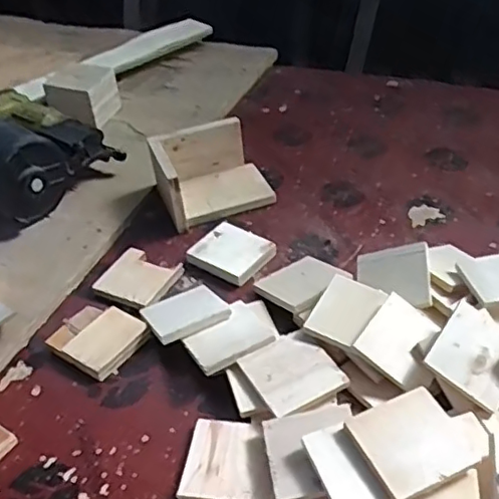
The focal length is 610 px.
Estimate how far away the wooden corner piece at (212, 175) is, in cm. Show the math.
Edges: (160, 196), (256, 166)
Real size: about 14.9 cm
Size in pixels = sqrt((256 - 160)^2 + (196 - 166)^2) = 101 px
Depth = focal length * real size / size in pixels = 610 * 14.9 / 101 = 90.0 cm
